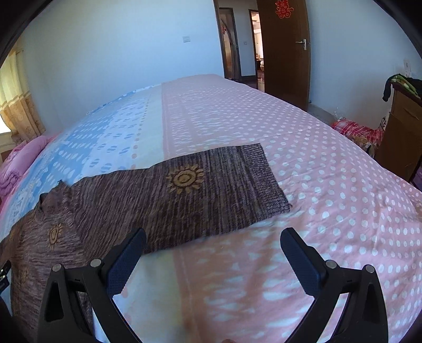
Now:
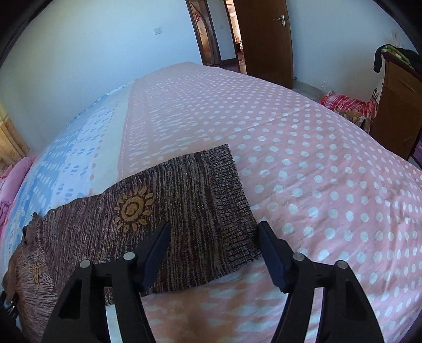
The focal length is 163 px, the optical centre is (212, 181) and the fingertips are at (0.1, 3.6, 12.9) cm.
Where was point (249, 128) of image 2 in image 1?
[274, 135]
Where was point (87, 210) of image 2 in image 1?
[132, 179]
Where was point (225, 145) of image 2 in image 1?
[259, 144]
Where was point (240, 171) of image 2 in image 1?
[269, 161]
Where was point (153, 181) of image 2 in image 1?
[203, 161]
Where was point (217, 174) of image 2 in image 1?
[254, 161]
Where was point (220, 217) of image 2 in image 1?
[257, 185]
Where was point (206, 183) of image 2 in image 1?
[245, 165]
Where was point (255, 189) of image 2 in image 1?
[279, 173]
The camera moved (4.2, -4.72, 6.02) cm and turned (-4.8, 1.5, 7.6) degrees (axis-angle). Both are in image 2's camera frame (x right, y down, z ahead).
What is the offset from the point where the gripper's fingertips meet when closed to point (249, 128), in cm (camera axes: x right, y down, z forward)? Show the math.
Same point in image 1: (274, 135)
Lens distortion: too large to triangulate
Depth by eye ≈ 20.9 cm
Right of the camera ≈ 5.0 cm
Down from the camera ≈ -7.2 cm
Offset = (right, down, depth) - fingertips = (5.0, -7.2, 20.9) - (0.1, 3.6, 12.9) = (4.9, -10.8, 8.0) cm
Between the fingers? no
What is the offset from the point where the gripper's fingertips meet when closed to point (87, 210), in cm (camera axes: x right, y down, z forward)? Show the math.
Same point in image 1: (132, 179)
Lens distortion: too large to triangulate
Depth by eye ≈ 17.7 cm
Right of the camera ≈ -18.0 cm
Down from the camera ≈ 4.3 cm
Offset = (right, down, depth) - fingertips = (-18.0, 4.3, 17.7) - (0.1, 3.6, 12.9) = (-18.1, 0.7, 4.8) cm
Between the fingers? no
